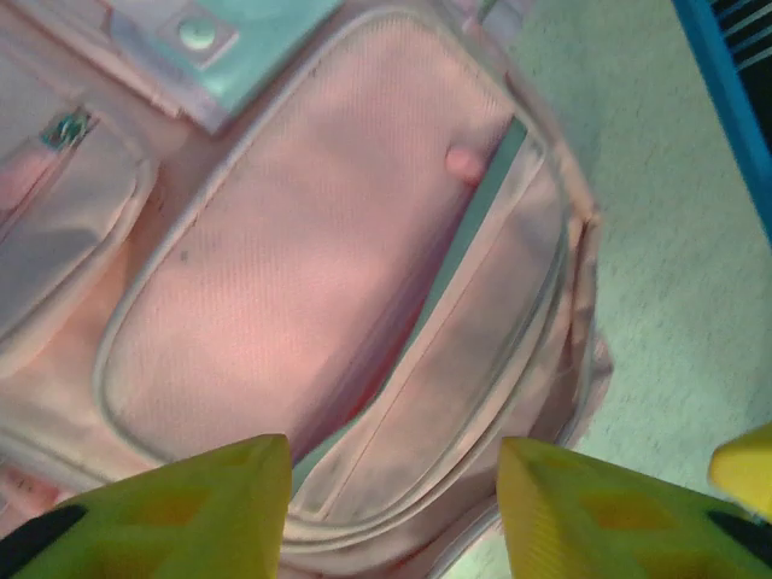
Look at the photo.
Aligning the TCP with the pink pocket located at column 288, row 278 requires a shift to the left.
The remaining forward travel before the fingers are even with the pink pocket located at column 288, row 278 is 0.104 m.
